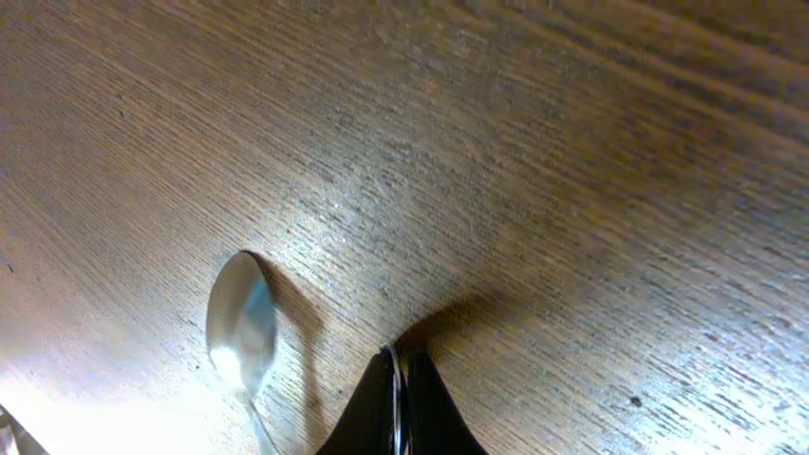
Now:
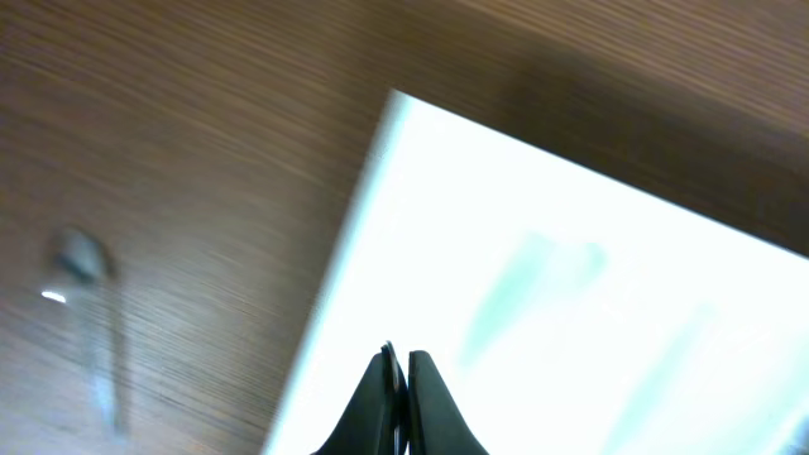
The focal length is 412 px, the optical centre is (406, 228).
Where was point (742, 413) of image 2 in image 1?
out of view
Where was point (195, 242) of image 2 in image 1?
[529, 360]
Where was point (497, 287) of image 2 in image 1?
out of view
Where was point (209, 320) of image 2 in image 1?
out of view
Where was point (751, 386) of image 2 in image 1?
out of view
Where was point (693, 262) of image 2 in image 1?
out of view
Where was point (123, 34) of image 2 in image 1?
out of view
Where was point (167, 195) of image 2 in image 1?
[471, 236]
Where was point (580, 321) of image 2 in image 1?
out of view
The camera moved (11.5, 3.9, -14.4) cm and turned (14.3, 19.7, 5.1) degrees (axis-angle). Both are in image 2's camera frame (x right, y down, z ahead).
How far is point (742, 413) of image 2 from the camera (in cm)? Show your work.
Same point in image 1: out of view, so can't triangulate
Estimated depth ≈ 19.4 cm
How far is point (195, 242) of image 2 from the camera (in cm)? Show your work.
Same point in image 1: (529, 360)
Lens distortion: small
Corrected for the turn = (529, 360) rotated by (-14.3, -19.7, -5.1) degrees = (406, 470)
Parallax in y = 470 - 242 = 228 px
Pixels from centre = 470 - 228 = 242 px
Depth = (focal length * move down - pixels from centre * move ahead) / parallax = (412 * 3.9 - 242 * (-14.4)) / 228 = (1606.8 - (-3484.8)) / 228 = 5091.6 / 228 = 22.3 cm
